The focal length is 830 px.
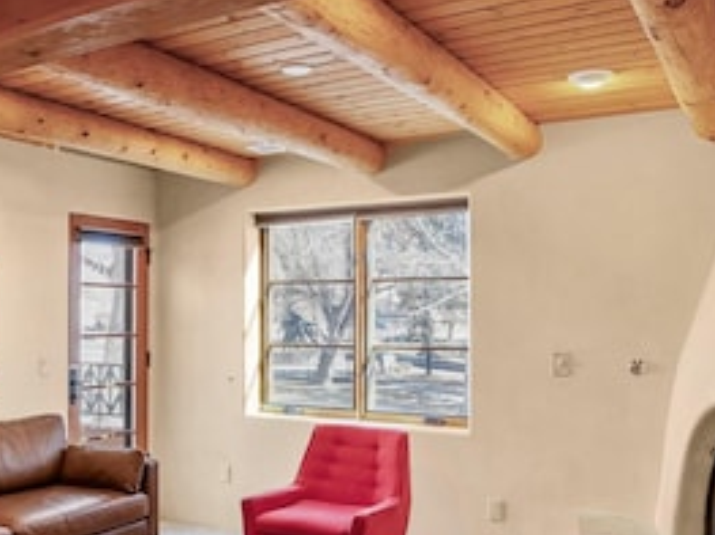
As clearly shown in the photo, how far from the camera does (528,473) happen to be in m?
4.73

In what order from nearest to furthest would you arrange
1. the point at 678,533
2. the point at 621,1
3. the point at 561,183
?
the point at 621,1 < the point at 678,533 < the point at 561,183

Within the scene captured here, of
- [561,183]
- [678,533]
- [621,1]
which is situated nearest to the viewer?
[621,1]

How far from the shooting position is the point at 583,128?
4724 millimetres

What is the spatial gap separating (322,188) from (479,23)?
2.35m

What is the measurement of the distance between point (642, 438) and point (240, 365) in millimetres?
2501

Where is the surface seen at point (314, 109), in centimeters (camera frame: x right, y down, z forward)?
(-25, -81, 440)

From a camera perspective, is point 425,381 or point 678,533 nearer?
point 678,533

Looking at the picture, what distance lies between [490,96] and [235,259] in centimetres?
227

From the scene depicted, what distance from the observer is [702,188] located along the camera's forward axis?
444 cm

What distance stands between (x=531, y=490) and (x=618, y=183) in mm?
1701

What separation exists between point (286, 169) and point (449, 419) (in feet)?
6.30

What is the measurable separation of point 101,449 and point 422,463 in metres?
1.90

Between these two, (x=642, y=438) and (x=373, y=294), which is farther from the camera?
(x=373, y=294)

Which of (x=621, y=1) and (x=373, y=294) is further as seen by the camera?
(x=373, y=294)

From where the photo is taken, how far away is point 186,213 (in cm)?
584

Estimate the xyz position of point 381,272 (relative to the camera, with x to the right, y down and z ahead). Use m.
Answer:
(0.13, 0.05, 5.37)

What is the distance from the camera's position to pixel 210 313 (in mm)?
5720

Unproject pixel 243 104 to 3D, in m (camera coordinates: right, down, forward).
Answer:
(-0.54, -0.74, 3.85)

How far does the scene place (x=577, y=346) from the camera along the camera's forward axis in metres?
4.68

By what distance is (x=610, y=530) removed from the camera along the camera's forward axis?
13.5 ft

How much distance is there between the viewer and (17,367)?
15.5 ft

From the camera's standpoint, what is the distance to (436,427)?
16.5ft
